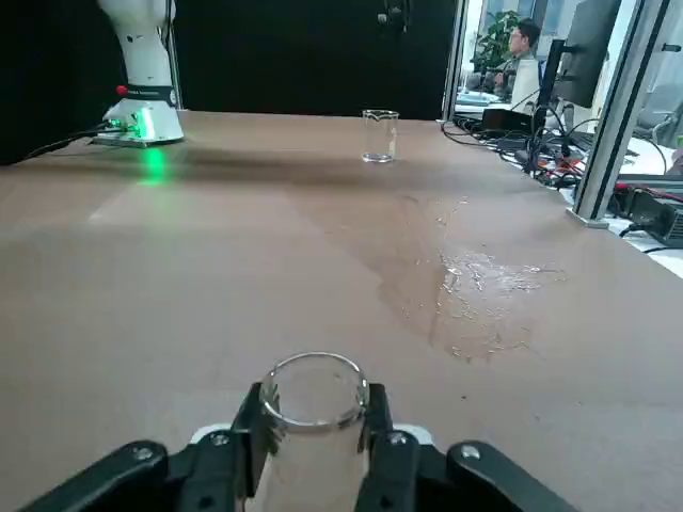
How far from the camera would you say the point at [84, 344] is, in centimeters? Approximately 37.8 centimeters
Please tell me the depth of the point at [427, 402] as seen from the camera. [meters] Approximately 0.332 meters
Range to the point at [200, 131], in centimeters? Approximately 134.1 centimeters
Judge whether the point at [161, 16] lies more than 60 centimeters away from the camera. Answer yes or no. Yes
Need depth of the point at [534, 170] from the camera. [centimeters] Approximately 104.6 centimeters
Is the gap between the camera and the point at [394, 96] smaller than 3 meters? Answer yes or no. Yes
